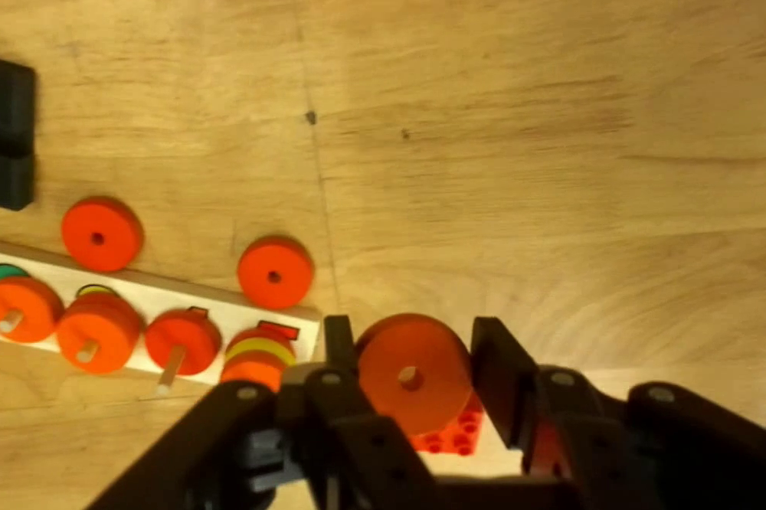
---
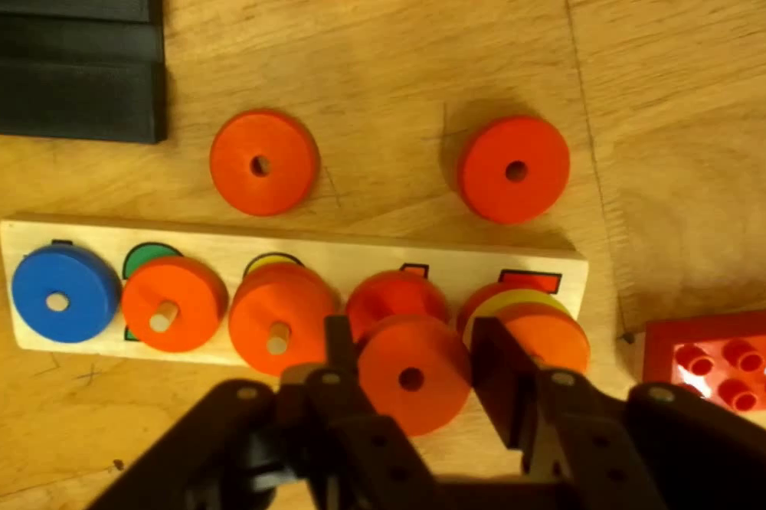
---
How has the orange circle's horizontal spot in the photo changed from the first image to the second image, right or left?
Right.
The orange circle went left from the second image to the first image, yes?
Yes.
